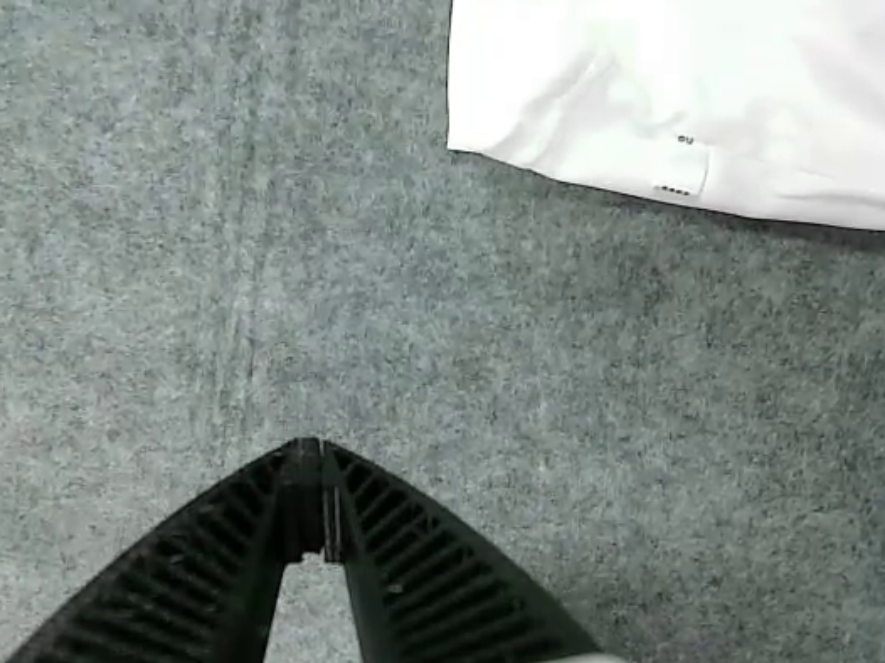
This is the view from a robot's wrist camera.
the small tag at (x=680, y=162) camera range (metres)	0.218
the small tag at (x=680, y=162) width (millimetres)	15
